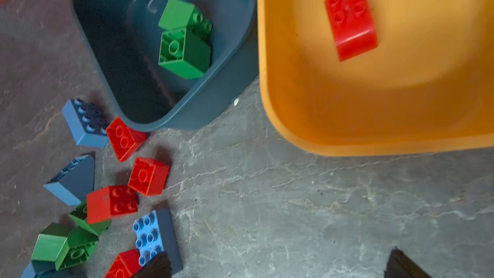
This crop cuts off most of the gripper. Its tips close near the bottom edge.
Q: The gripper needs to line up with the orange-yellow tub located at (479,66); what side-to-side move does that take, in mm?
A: 150 millimeters right
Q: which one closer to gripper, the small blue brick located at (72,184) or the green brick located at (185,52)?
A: the green brick
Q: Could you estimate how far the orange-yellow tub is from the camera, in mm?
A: 160 millimeters
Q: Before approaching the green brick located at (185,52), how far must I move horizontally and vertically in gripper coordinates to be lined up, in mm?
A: 82 millimeters left, 61 millimeters up
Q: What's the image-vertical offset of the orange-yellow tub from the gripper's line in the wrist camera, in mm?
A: 60 millimeters up
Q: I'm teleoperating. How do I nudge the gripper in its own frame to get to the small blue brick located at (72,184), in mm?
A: 252 millimeters left, 85 millimeters down, 166 millimeters forward
